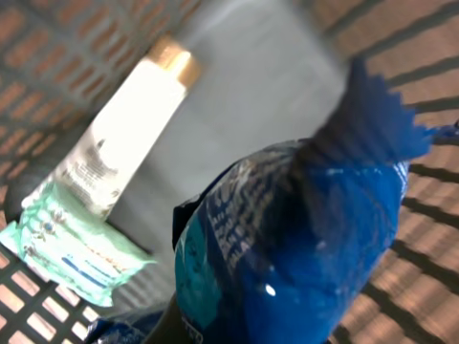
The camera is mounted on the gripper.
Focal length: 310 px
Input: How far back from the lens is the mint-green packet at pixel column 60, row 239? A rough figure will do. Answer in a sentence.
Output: The range from the camera to the mint-green packet at pixel column 60, row 239 is 28 centimeters.
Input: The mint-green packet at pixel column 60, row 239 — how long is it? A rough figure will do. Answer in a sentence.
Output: The estimated length of the mint-green packet at pixel column 60, row 239 is 11 centimeters.
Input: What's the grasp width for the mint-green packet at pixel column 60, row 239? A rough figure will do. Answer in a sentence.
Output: From the image, the width of the mint-green packet at pixel column 60, row 239 is estimated at 7 centimeters.
